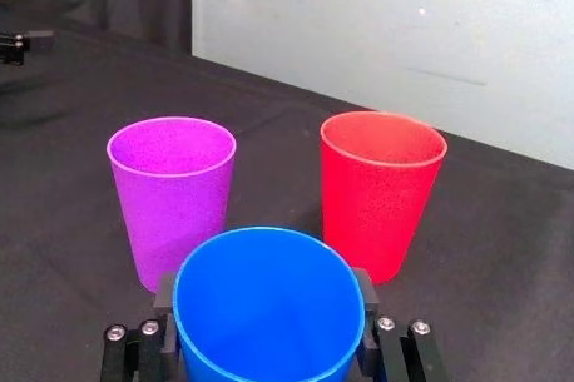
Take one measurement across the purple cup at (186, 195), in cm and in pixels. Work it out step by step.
True size ≈ 5.5 cm
Opposite edges: (121, 212), (231, 185)
Size in pixels = √((231 - 121)² + (212 - 185)²) = 113 px
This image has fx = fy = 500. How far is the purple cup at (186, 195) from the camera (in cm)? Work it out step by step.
Distance = focal length · true size / size in pixels = 500 · 5.5 / 113 = 24.3 cm
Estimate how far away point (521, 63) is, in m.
0.648
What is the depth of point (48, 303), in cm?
25.6
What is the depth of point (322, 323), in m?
0.178
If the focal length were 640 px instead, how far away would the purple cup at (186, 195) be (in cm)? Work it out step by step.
Distance = focal length · true size / size in pixels = 640 · 5.5 / 113 = 31.2 cm
